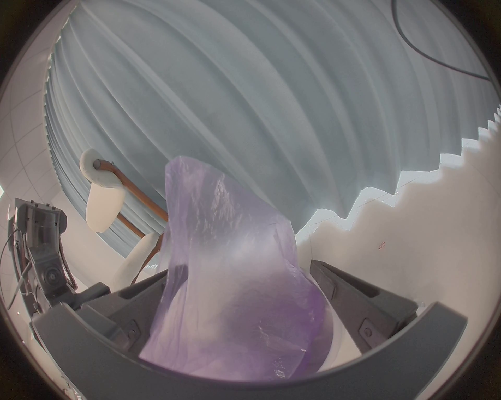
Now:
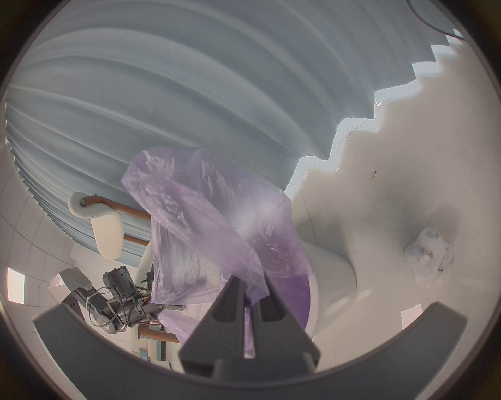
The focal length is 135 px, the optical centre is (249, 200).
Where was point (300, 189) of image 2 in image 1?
[310, 236]
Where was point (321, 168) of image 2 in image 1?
[334, 224]
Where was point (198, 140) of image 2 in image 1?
[241, 160]
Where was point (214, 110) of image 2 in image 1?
[265, 139]
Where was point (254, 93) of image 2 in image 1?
[309, 141]
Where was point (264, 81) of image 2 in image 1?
[322, 135]
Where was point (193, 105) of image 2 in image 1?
[249, 126]
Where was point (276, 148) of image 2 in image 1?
[303, 192]
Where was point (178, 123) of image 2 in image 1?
[230, 135]
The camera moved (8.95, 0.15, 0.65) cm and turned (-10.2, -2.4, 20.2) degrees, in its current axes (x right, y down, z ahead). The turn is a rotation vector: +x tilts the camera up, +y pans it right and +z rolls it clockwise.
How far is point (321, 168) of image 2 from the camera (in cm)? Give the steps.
In image 1: (334, 224)
Lens distortion: too large to triangulate
Depth ≈ 44.0 cm
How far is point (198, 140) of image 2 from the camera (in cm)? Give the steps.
In image 1: (241, 160)
Lens distortion: too large to triangulate
Depth ≈ 36.2 cm
